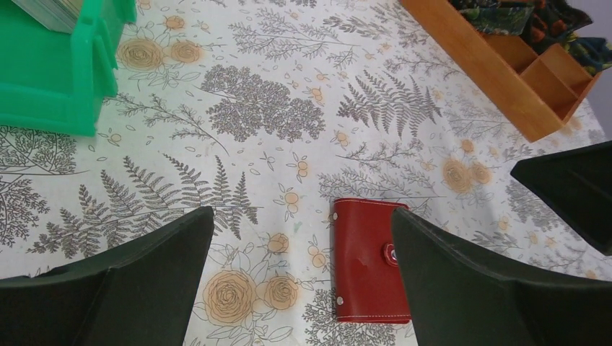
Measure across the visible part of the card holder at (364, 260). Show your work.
Real size ≈ 10.5 cm
Edge pixels: (370, 200), (372, 322)
Size in pixels = sqrt((372 - 370)^2 + (322 - 200)^2) = 122 px
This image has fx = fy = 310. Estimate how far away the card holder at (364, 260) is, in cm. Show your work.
Distance = focal length * real size / size in pixels = 310 * 10.5 / 122 = 26.7 cm
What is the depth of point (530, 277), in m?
0.07
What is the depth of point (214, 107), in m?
0.30
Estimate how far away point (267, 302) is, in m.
0.24
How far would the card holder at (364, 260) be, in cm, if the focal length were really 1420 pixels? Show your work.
Distance = focal length * real size / size in pixels = 1420 * 10.5 / 122 = 122.2 cm
